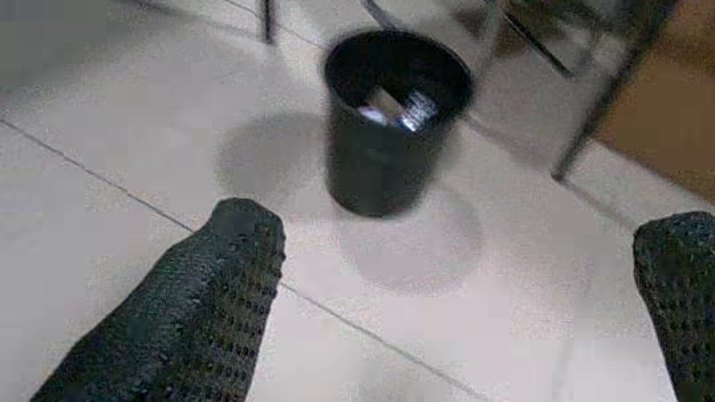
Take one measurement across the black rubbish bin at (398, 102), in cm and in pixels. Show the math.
Actual span ≈ 30.6 cm
Opposite edges: (397, 30), (401, 210)
Span in the image = √((401 − 397)² + (210 − 30)²) = 180 px
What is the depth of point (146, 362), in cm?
5.7
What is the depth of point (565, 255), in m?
0.976
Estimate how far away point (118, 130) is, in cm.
94.4
